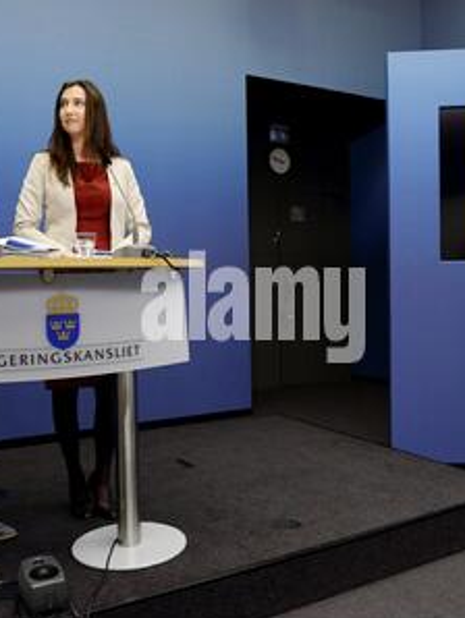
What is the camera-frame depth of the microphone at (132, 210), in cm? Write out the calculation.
Opposite edges: (126, 158), (131, 247)
Actual size across the line of sight ≈ 29.1 cm
Apparent size = √((131 - 126)² + (247 - 158)²) = 89 px
Focal length ≈ 660 px
Depth = focal length × actual size / apparent size = 660 × 29.1 / 89 = 215.8 cm
